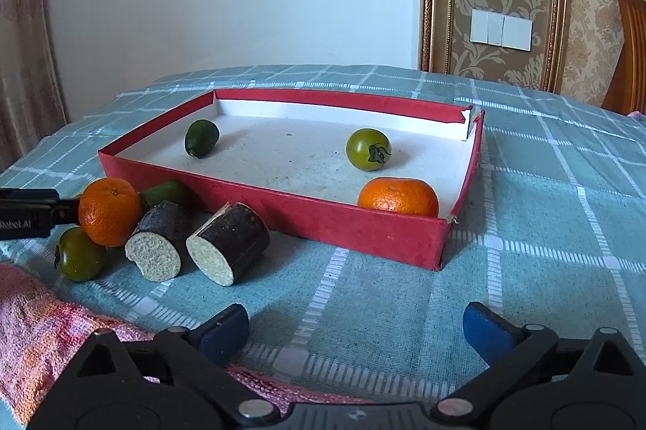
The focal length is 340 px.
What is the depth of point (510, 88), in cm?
52.2
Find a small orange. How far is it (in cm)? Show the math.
Location: (395, 194)
Opposite edges: (360, 191), (437, 199)
Size in the image = sqrt((437 - 360)**2 + (199 - 191)**2) = 77 px
True size ~ 4.4 cm
Distance from the camera = focal length * true size / size in the image = 340 * 4.4 / 77 = 19.4 cm
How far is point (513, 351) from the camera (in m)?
0.074
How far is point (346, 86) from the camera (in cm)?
47.0
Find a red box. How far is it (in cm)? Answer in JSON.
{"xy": [436, 139], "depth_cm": 31.1}
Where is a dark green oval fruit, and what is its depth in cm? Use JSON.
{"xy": [201, 135], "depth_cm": 28.2}
